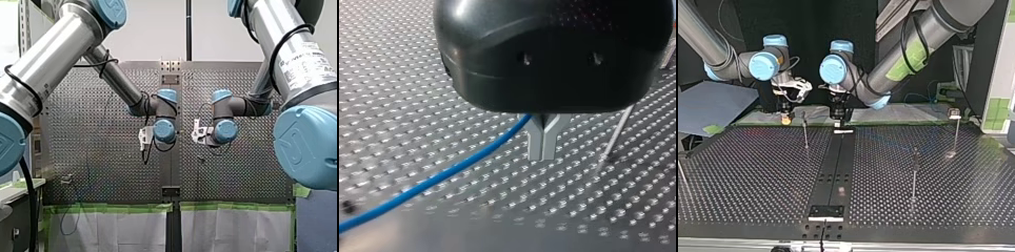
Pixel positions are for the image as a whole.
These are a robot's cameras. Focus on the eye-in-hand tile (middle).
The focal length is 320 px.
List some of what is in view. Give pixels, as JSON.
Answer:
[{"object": "blue cable", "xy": [423, 184]}]

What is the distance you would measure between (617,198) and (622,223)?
1.26 inches

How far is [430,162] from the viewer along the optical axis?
32.9 centimetres

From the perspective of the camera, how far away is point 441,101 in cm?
41.0

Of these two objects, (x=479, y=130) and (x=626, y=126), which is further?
(x=626, y=126)

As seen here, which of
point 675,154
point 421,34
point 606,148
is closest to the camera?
point 606,148

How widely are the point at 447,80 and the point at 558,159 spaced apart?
0.197 m

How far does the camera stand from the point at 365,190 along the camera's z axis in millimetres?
292

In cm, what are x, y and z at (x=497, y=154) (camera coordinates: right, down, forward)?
(-1.1, 3.1, 35.1)

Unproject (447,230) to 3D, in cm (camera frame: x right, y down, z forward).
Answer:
(-5.0, 8.9, 27.1)

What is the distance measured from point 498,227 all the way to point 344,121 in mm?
209

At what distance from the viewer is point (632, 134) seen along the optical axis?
0.415 metres

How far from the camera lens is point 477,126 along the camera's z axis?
386 mm

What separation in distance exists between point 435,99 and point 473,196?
16.1 centimetres

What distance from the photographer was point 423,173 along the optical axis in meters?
0.316

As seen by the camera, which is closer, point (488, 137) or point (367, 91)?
point (488, 137)

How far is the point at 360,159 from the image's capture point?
32.0 cm

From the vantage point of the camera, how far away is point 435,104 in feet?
1.329
